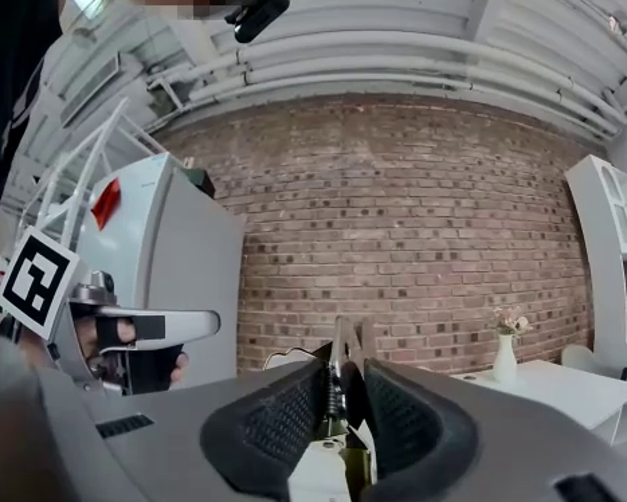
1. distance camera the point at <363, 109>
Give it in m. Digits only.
1.250
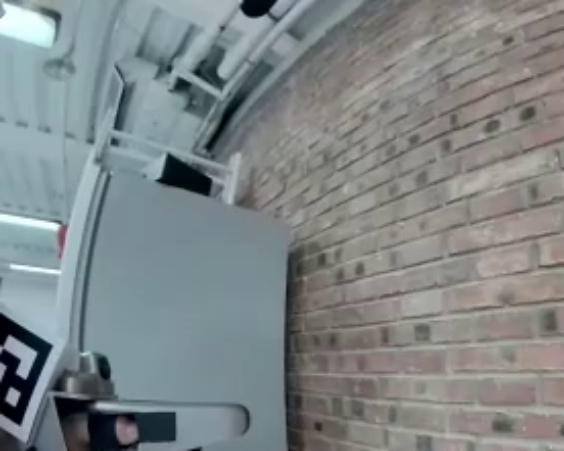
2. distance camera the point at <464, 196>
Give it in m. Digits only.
0.573
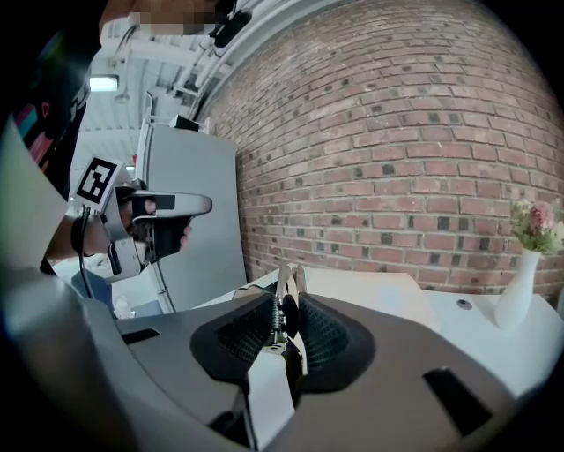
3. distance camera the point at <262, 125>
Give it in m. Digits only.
0.717
